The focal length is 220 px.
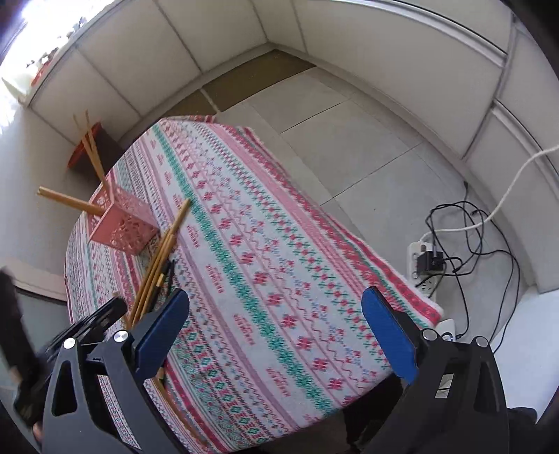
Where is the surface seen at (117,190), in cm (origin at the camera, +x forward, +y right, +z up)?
(24.6, -22.8, 5.9)

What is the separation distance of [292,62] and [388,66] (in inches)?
24.01

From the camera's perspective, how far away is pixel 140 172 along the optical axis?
0.381 meters

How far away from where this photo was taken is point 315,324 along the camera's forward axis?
7.90 inches

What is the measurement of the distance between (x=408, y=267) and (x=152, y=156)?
0.606 meters

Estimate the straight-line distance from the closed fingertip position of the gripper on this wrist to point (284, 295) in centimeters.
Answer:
9.7

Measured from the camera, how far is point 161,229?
1.007 ft

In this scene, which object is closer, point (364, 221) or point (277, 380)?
point (277, 380)

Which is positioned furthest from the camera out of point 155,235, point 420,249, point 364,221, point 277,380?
point 364,221

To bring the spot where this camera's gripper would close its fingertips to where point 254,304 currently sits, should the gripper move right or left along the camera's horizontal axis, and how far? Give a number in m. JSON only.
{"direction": "left", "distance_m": 0.025}

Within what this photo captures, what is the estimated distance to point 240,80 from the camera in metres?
0.866

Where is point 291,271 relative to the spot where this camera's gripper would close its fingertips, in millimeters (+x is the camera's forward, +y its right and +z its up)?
(99, 15, -7)

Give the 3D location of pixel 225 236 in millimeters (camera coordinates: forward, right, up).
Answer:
(267, -64, -8)

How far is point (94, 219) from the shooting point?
24.2 cm

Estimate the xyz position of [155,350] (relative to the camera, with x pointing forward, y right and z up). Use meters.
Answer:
(0.067, -0.048, -0.048)

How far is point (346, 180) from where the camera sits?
0.536m

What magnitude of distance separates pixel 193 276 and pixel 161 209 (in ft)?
0.461

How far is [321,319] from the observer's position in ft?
0.659

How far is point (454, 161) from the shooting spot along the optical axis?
425 mm

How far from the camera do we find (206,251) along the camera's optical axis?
0.878ft

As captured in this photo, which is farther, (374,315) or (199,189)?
(199,189)

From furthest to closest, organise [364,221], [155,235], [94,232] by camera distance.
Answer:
[364,221]
[155,235]
[94,232]

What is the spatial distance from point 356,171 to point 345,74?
0.442m

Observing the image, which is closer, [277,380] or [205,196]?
[277,380]

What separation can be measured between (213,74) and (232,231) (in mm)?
1113

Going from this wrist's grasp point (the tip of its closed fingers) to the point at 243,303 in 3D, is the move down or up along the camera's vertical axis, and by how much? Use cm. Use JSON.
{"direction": "down", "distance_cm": 4.5}

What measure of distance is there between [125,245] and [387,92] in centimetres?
75.1
